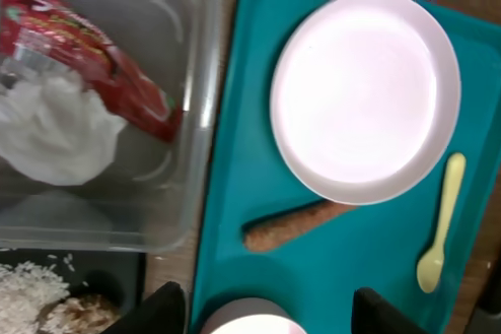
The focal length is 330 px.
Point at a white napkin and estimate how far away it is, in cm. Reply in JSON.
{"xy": [47, 126], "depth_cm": 22.1}
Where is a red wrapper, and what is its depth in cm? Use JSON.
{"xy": [87, 55], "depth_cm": 23.8}
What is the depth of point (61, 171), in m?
0.24
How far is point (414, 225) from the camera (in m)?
0.37
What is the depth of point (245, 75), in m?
0.28
